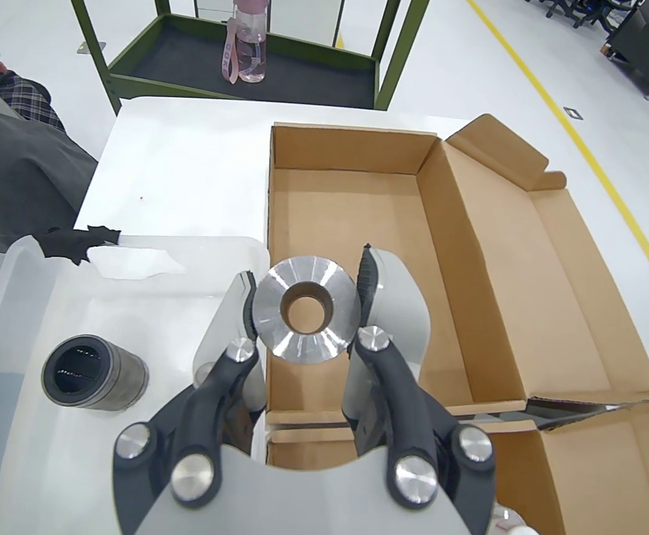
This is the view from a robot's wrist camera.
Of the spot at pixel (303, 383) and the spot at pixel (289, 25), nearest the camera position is the spot at pixel (303, 383).
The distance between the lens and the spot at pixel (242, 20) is 26.5 inches.
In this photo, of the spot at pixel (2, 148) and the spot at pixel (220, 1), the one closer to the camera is the spot at pixel (2, 148).
